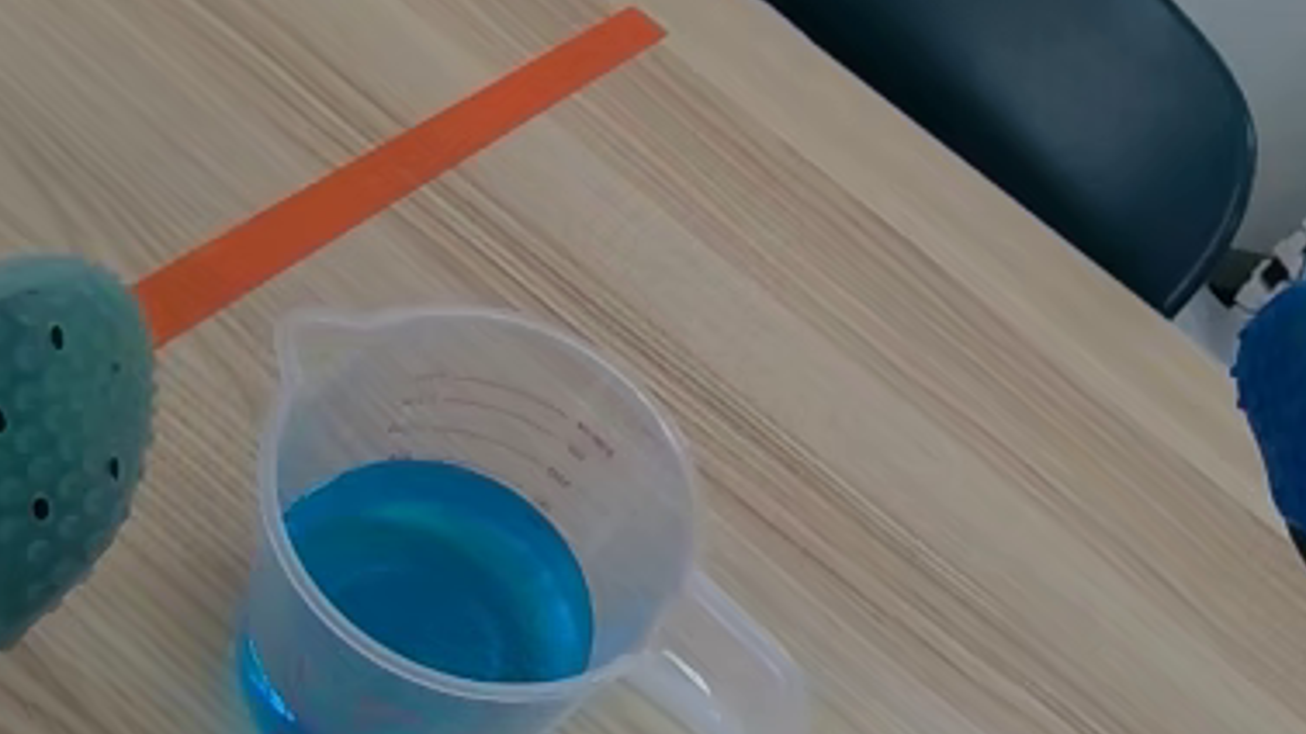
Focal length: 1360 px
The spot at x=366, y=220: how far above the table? 0.0 cm
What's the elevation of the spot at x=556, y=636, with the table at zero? 2.7 cm
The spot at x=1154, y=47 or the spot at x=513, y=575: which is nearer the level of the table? the spot at x=513, y=575
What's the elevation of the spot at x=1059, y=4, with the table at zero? 4.6 cm
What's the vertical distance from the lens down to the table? 32.1 cm
